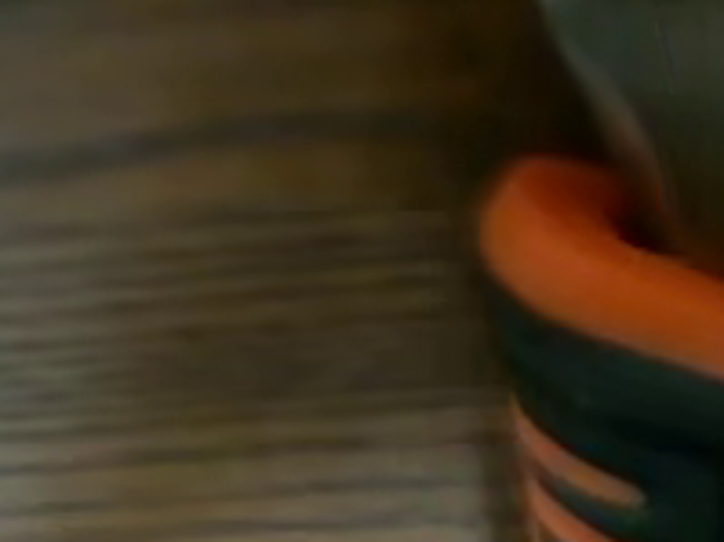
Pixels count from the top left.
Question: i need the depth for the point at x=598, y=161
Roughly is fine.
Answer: 7 cm

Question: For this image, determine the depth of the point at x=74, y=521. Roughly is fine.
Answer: 8 cm

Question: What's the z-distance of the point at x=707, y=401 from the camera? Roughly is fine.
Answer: 6 cm

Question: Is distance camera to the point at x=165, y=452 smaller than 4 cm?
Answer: no

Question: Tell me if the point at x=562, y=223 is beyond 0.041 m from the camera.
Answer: yes

